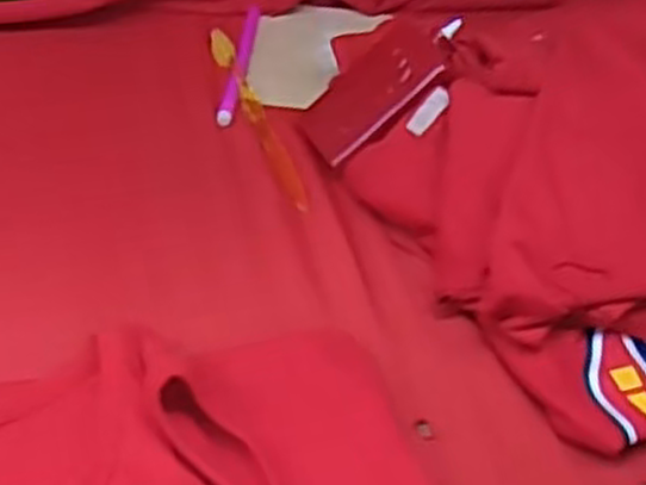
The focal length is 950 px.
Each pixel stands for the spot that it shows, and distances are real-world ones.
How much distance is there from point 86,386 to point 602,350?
0.29 m

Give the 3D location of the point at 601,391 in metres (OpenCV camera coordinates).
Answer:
(0.152, 0.082, 0.529)

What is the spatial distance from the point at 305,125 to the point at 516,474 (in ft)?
0.90

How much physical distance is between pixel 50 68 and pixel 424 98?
283 mm

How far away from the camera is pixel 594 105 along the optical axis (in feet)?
1.85

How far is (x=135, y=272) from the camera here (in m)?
0.56

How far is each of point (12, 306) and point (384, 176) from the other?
9.43 inches

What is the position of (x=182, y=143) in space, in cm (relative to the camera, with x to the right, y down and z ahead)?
(-9.7, -6.8, 64.9)

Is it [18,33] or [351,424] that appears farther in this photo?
[18,33]

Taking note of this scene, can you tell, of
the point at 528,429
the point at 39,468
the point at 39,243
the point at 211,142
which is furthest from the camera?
the point at 211,142

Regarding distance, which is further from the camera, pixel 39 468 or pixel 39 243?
pixel 39 243

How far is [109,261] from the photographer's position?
0.56m

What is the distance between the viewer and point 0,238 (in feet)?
1.89

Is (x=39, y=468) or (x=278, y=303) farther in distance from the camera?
(x=278, y=303)

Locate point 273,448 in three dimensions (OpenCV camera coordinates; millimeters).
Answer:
(-25, 103, 470)

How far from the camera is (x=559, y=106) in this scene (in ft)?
1.85

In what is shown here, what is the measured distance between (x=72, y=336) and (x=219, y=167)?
170 mm

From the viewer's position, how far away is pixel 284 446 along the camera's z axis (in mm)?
473

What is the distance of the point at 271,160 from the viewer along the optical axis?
63.2cm

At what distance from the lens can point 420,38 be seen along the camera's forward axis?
2.067 ft

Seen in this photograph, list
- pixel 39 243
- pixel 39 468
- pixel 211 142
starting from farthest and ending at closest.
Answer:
pixel 211 142 → pixel 39 243 → pixel 39 468

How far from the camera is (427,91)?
0.60 m

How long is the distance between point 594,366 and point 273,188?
22.5 centimetres
